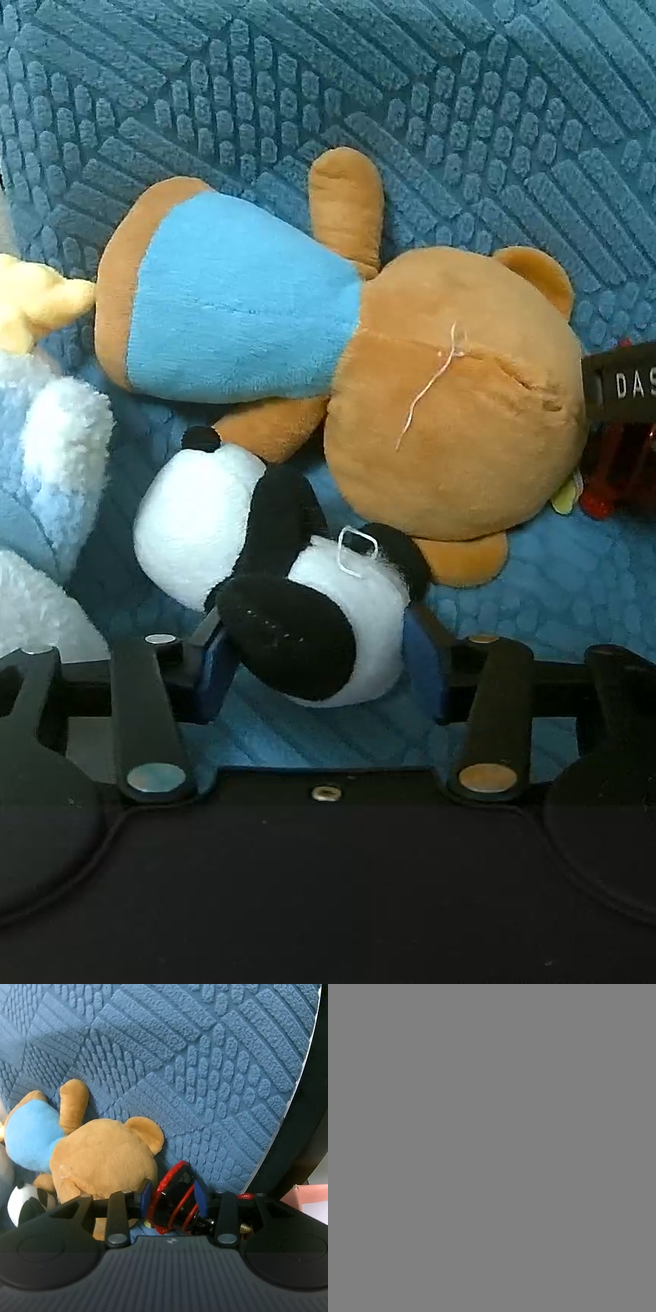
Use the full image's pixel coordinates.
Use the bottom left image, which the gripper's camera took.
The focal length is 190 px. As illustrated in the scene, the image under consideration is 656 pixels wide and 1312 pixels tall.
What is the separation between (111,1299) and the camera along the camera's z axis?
3.4cm

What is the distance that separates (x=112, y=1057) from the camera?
5.31 inches

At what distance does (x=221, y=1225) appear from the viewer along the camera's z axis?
0.067m

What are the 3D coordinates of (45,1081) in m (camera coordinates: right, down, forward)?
(-0.135, -0.074, 0.171)

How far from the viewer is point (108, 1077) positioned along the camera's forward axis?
0.494 feet

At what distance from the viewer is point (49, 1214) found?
69 millimetres

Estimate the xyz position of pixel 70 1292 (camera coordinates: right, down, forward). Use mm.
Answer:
(-25, 38, 34)

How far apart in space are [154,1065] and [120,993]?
0.204 feet

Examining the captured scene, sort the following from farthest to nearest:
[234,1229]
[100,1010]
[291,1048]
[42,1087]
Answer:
[42,1087]
[100,1010]
[291,1048]
[234,1229]

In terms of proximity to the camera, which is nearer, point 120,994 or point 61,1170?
point 120,994

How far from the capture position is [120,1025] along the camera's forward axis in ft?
0.366

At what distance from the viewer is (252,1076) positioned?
0.107 metres

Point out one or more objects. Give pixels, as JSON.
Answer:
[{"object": "red-and-black toy", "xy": [177, 1198]}]

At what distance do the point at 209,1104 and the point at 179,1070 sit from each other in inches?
1.33

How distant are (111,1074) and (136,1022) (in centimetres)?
5.3

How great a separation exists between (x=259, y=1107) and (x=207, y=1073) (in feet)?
0.144

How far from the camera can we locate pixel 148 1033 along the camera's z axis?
110 mm

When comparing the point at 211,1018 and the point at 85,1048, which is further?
the point at 85,1048
